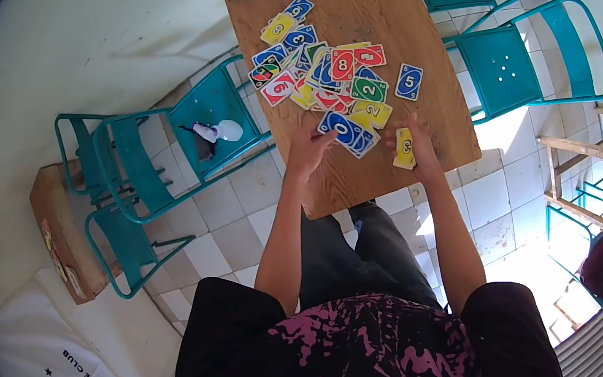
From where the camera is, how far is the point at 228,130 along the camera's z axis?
2.795 feet

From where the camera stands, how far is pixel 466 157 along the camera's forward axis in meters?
0.56

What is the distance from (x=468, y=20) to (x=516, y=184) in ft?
3.27

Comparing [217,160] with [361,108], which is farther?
[217,160]

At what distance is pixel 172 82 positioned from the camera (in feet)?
3.95

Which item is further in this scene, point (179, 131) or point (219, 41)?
point (219, 41)

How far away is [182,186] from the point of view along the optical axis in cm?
150.4

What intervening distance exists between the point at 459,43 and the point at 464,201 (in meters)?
0.88

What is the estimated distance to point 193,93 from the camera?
0.90m

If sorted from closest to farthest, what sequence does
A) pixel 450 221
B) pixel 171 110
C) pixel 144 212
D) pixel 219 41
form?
pixel 450 221, pixel 144 212, pixel 171 110, pixel 219 41

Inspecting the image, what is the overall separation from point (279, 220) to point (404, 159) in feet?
0.94

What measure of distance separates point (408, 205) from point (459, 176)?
13.28 inches

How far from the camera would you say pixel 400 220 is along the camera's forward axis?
4.456 feet

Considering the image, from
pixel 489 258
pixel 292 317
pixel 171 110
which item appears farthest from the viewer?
pixel 489 258

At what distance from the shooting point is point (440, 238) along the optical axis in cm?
41.0

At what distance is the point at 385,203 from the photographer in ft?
4.73

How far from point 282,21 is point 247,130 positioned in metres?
0.42

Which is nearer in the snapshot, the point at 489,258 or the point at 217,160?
the point at 217,160

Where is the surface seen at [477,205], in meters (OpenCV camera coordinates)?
(0.968, 0.095, 1.197)

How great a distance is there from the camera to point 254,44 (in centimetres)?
58.4

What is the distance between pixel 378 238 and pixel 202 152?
69.2cm

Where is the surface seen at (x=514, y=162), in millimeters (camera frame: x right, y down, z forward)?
(1201, -156, 1107)

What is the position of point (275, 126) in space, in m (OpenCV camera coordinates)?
(-0.067, -0.152, 0.629)
